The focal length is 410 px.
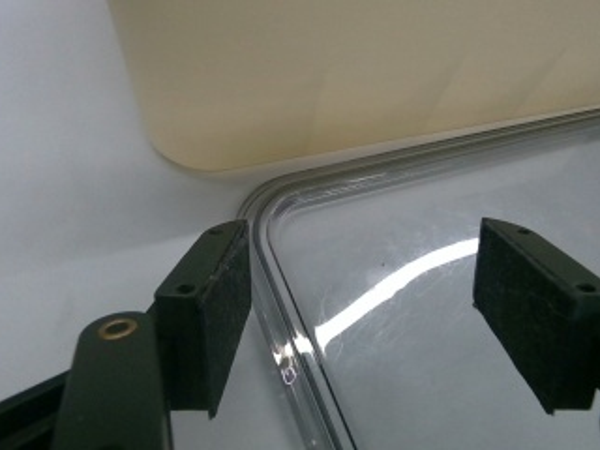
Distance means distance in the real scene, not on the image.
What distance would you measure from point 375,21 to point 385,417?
11.8cm

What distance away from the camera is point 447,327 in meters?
0.138

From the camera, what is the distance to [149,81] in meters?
0.124

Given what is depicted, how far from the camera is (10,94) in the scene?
169 millimetres

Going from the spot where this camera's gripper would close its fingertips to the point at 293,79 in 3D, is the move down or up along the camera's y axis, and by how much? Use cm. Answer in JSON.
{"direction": "up", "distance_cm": 5.4}

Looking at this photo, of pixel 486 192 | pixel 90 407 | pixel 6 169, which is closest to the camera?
pixel 90 407

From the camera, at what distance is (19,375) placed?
0.371 ft

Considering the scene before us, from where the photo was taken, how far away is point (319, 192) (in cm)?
16.3

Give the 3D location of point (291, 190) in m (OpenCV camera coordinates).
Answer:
(-0.003, -0.014, 0.161)

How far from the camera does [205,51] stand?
4.45 inches

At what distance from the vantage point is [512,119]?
20.2cm

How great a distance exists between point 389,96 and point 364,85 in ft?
0.048

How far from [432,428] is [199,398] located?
80 millimetres

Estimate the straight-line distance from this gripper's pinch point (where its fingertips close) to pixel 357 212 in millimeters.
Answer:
50

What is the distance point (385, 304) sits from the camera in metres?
0.140

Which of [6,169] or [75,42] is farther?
[75,42]

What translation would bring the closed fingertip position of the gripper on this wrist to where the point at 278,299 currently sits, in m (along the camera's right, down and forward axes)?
(-0.023, 0.017, 0.022)

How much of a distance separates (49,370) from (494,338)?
13.9 cm

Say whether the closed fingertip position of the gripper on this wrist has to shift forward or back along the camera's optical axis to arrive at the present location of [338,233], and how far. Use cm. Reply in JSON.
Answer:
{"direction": "forward", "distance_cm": 4.1}

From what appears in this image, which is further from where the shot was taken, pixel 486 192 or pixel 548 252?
pixel 486 192

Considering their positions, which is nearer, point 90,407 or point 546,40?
point 90,407

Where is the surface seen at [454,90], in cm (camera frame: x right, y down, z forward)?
(6.4, -5.5, 16.4)

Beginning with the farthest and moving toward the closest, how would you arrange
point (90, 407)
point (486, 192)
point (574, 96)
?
point (574, 96) > point (486, 192) > point (90, 407)

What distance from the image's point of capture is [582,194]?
18.7 centimetres

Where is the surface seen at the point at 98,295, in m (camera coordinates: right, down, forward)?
(-0.062, 0.022, 0.128)

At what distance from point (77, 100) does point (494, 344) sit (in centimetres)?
18.8

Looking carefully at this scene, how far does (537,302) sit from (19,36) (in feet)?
0.750
